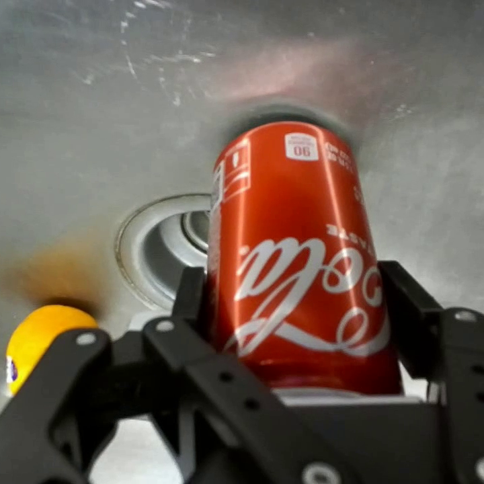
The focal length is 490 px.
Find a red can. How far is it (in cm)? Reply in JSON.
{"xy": [300, 321], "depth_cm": 12.6}
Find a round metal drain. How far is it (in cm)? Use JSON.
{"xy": [154, 271], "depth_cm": 29.0}
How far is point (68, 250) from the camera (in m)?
0.269
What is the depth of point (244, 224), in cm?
15.0
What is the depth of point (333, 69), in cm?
16.7
